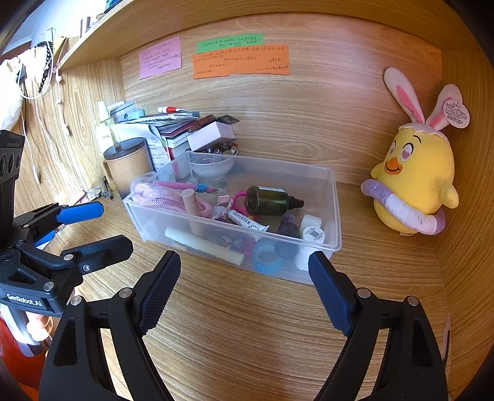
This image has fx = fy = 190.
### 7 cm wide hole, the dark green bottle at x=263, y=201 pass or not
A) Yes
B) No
A

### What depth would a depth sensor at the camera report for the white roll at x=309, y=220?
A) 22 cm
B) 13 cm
A

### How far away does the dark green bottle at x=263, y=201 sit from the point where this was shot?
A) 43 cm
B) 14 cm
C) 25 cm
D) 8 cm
C

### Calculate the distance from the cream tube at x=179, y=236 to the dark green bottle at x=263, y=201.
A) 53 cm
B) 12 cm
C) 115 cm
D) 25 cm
B

